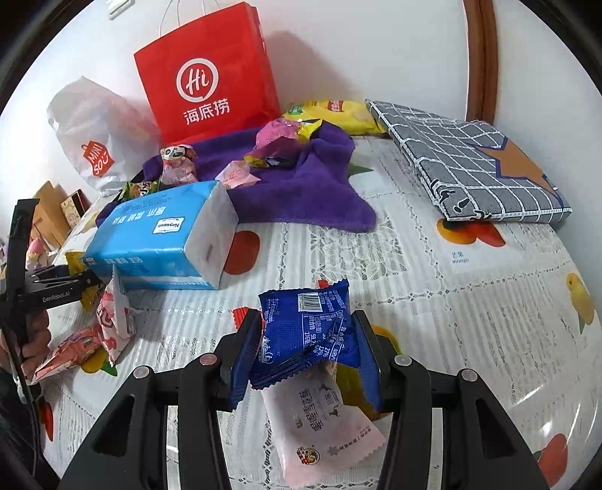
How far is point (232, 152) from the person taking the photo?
14.25 inches

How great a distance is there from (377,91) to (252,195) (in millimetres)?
400

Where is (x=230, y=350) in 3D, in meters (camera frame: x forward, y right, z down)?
(0.080, -0.028, 0.036)

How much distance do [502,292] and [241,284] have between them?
215mm

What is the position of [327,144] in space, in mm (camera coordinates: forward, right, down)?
(238, 26, -125)

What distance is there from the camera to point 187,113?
12.72 inches

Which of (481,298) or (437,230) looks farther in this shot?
(437,230)

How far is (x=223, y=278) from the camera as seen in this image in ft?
0.615

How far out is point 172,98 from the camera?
0.295 m

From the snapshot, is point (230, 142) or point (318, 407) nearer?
point (318, 407)

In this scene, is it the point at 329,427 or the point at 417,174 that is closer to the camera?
the point at 329,427

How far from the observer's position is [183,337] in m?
0.153

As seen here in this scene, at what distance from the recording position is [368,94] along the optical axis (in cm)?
39.3

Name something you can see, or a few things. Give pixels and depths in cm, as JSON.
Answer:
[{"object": "pink packet", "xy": [320, 426], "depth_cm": 8.9}, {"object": "grey checked folder", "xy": [478, 161], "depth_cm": 23.9}, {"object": "blue snack packet", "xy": [304, 332], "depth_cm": 10.3}]

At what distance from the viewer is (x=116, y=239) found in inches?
6.15

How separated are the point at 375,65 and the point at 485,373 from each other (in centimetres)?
52.9

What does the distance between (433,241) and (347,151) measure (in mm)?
134

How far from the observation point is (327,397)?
0.321 feet
